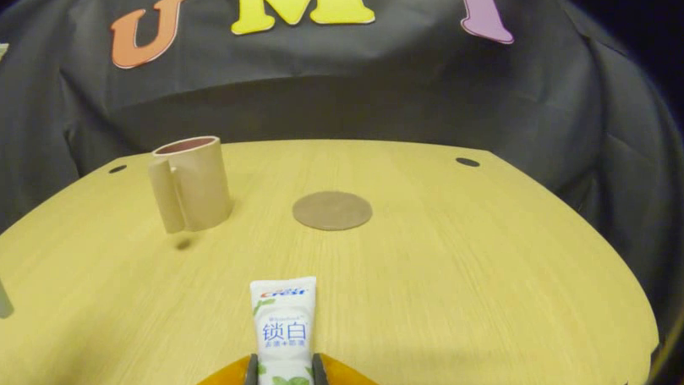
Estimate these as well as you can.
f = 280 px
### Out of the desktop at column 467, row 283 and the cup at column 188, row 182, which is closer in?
desktop

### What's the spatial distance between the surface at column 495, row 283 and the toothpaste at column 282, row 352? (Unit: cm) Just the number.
19.6

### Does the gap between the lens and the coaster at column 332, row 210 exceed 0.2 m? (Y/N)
Y

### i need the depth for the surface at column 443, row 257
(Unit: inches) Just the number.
9.4

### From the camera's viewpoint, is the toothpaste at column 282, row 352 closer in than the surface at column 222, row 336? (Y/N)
Y

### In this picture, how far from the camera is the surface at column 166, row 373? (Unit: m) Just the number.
0.106

